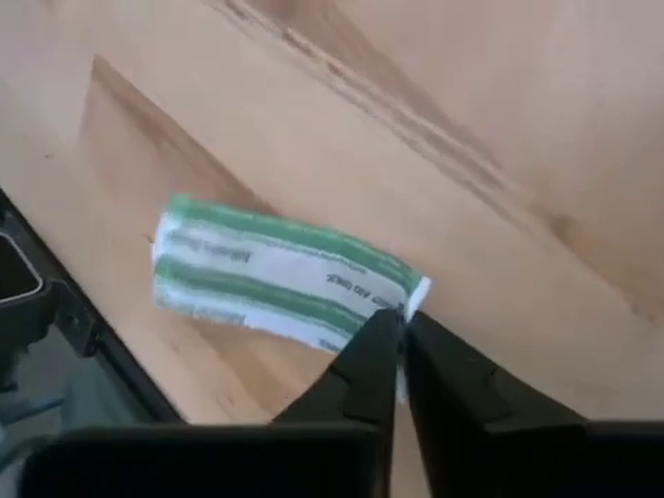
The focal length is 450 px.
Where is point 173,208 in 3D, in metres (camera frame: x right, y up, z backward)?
(-0.047, 0.012, -0.137)

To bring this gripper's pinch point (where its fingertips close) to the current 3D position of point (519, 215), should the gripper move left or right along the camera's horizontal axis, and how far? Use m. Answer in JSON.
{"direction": "right", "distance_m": 0.021}

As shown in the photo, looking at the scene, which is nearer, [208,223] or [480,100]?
[480,100]

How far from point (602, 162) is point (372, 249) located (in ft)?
0.173

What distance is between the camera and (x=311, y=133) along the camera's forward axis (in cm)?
11.6

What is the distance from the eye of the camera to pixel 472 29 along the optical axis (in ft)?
0.296

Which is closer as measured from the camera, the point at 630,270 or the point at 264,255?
the point at 630,270

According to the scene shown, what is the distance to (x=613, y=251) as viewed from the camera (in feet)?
0.267

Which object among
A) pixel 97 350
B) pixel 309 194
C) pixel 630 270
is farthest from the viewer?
pixel 97 350

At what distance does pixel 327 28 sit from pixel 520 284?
0.075 m

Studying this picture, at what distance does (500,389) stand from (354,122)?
7.0cm

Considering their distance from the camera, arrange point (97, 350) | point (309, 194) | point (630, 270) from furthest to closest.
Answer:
1. point (97, 350)
2. point (309, 194)
3. point (630, 270)

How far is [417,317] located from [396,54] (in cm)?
5.9

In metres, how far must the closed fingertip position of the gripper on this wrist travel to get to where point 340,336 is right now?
0.018

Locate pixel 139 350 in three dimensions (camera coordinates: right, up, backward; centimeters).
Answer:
(-7.2, -3.8, -17.2)

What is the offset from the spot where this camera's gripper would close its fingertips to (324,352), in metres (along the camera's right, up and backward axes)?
(-0.020, -0.009, -0.012)

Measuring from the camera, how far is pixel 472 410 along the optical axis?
60 mm

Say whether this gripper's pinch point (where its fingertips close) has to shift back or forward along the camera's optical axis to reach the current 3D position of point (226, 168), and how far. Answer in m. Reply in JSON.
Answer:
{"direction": "forward", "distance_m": 0.026}

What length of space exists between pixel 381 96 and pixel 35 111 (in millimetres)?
157

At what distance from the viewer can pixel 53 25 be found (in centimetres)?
17.2

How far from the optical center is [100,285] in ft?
0.589

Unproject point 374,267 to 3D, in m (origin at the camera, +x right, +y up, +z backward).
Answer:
(0.011, -0.005, -0.109)

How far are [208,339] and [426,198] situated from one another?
0.087 metres

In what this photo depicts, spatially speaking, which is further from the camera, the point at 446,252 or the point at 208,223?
the point at 208,223

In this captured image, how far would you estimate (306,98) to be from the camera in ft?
0.378

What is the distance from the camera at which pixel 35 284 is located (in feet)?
0.601

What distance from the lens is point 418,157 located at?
10.1 centimetres
